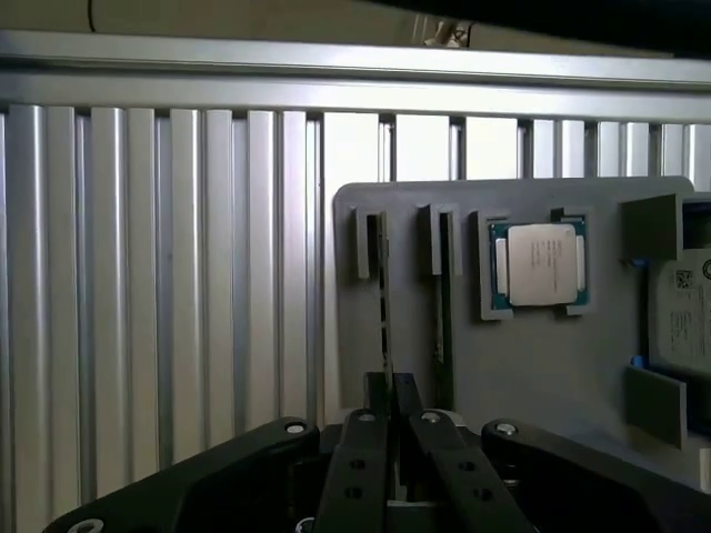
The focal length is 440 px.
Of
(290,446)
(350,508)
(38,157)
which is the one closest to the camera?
(350,508)

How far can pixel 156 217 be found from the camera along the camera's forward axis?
0.762 ft

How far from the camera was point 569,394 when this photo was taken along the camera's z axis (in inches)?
9.64

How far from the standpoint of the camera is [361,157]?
0.241m

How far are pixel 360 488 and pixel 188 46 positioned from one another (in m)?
0.238

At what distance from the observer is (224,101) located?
23.4cm

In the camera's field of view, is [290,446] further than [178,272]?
No

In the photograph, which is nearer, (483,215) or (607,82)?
(483,215)

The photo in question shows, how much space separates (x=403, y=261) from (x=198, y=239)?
0.111 m

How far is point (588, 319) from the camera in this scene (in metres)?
0.246

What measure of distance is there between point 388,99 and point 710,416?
22.7cm

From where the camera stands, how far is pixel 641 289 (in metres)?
0.249

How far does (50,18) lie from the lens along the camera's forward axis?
232 mm

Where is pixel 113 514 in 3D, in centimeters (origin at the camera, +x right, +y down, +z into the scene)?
(-4.1, 4.1, 7.3)

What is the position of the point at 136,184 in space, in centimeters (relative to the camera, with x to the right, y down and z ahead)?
(-11.6, -4.6, 23.0)

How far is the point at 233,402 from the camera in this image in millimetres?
236

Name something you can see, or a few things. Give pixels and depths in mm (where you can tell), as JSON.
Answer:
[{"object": "silver hard drive", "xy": [680, 322], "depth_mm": 220}, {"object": "processor chip", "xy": [541, 265], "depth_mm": 228}, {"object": "grey holder", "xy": [522, 368], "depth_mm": 242}, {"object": "ram", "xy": [386, 301]}]

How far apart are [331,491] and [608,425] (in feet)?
0.753
